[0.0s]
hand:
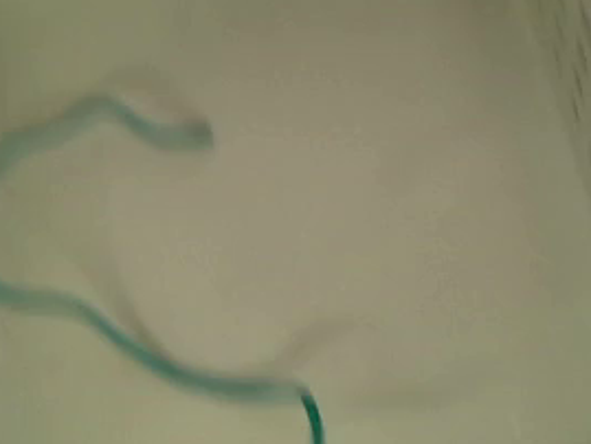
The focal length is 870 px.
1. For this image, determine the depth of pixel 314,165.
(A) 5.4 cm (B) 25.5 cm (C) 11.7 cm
(B) 25.5 cm
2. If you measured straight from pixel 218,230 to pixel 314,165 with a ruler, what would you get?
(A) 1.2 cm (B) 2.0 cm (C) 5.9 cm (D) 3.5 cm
(D) 3.5 cm
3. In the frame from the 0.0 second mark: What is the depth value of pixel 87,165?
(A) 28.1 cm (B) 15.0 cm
(A) 28.1 cm
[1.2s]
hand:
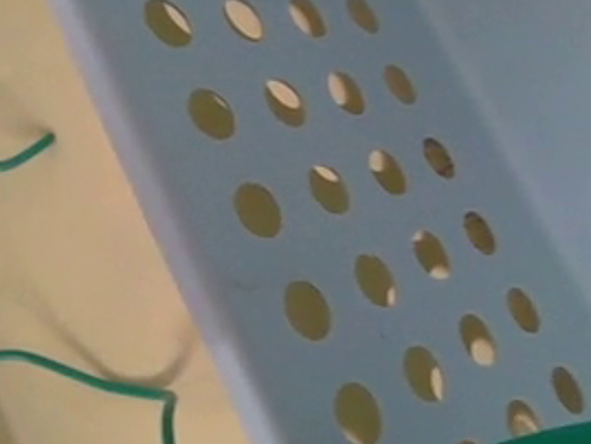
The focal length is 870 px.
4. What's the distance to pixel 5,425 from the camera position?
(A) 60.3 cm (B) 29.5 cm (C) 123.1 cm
(B) 29.5 cm
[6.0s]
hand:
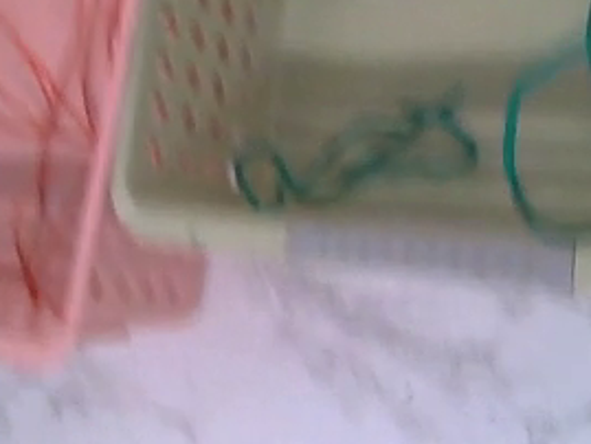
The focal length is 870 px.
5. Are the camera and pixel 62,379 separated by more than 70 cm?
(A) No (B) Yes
(A) No
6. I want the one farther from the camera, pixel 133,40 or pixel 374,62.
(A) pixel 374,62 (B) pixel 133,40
(A) pixel 374,62
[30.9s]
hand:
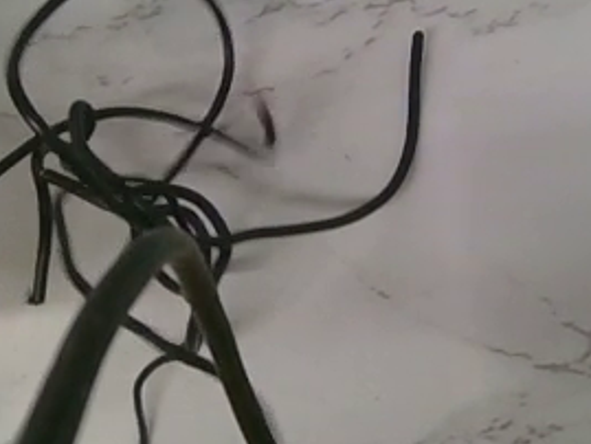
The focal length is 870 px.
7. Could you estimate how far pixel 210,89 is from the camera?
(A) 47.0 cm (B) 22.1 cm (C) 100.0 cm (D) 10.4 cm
(B) 22.1 cm
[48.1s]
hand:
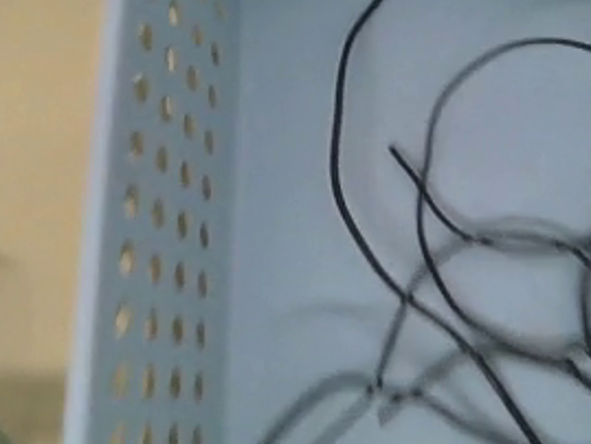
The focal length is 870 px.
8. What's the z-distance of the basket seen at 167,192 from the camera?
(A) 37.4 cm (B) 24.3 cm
(B) 24.3 cm
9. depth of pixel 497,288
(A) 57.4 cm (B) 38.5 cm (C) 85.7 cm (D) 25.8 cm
(D) 25.8 cm
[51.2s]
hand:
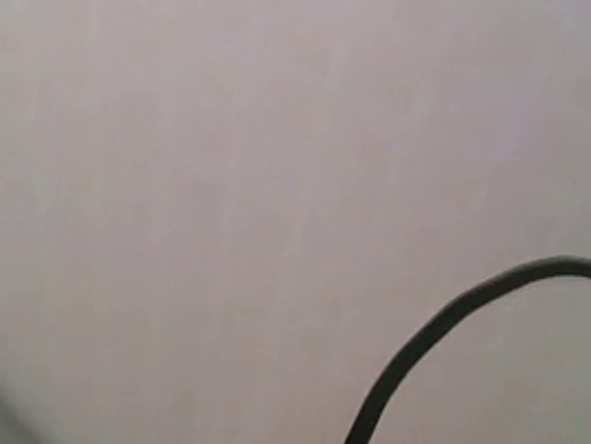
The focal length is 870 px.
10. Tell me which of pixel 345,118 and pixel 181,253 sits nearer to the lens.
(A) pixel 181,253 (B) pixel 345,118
(B) pixel 345,118
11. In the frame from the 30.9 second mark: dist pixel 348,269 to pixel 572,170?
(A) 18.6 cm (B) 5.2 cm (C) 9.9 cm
(B) 5.2 cm
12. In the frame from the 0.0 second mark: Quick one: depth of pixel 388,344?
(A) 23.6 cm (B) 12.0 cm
(A) 23.6 cm
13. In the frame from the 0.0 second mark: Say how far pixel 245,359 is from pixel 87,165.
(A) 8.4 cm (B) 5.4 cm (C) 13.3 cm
(A) 8.4 cm
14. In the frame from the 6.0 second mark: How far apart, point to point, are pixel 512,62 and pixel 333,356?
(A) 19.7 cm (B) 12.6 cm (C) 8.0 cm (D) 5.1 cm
(B) 12.6 cm
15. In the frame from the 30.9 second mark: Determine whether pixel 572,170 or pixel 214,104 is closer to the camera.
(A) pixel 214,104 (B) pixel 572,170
(B) pixel 572,170
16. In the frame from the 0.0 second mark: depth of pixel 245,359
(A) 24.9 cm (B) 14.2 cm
(A) 24.9 cm
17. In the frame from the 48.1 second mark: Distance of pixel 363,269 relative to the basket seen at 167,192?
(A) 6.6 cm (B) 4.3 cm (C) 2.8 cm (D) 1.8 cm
(A) 6.6 cm
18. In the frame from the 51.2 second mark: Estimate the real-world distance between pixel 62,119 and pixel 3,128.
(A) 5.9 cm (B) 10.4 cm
(A) 5.9 cm
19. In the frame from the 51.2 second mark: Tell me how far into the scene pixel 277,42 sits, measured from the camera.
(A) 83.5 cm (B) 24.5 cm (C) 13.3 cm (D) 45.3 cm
(D) 45.3 cm
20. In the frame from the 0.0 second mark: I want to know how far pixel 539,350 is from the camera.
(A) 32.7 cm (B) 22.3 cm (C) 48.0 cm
(B) 22.3 cm
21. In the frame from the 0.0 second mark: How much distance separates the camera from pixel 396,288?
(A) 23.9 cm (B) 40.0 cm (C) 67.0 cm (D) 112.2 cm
(A) 23.9 cm
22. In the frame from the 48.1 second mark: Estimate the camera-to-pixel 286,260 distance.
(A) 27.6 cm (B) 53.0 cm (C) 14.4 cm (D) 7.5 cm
(A) 27.6 cm
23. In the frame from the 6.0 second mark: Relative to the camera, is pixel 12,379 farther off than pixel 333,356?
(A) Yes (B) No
(A) Yes
